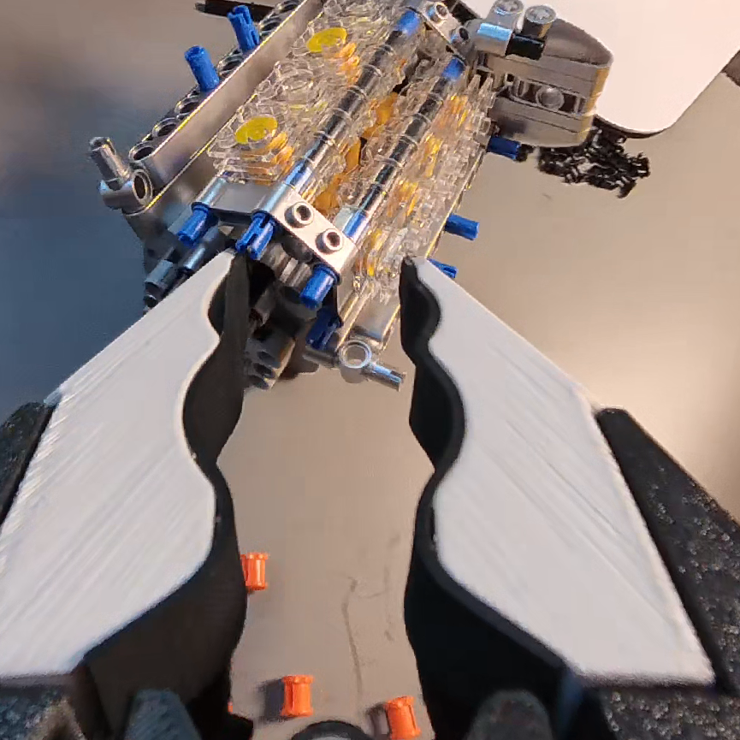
- the point at (247, 109) distance from lens: 143 mm.
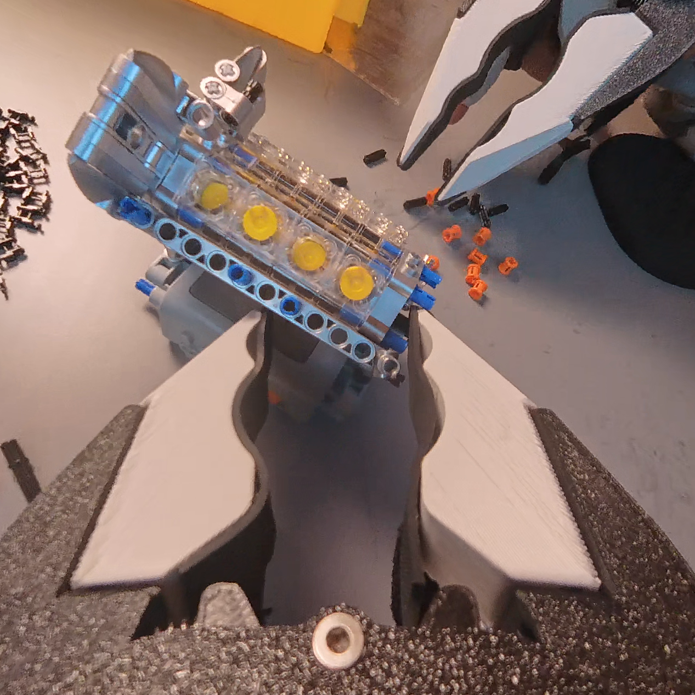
- the point at (633, 298) distance from lens: 275 mm.
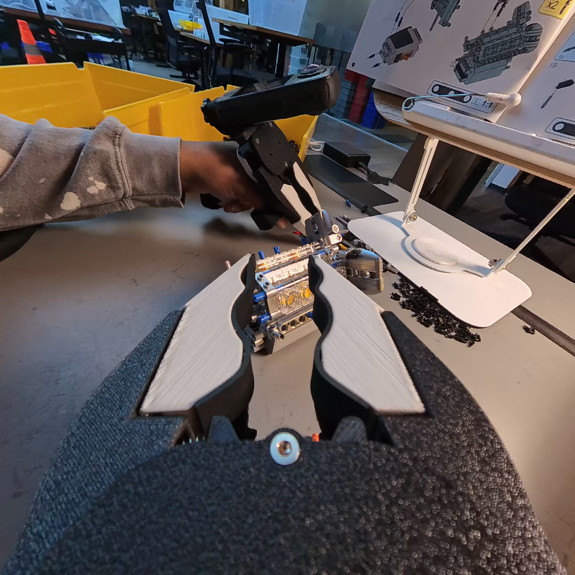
- the point at (162, 495) distance from lens: 45 mm.
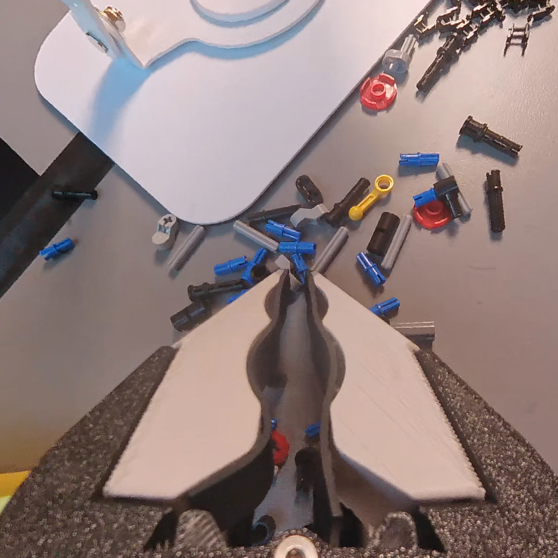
- the point at (460, 332) distance from lens: 139 mm.
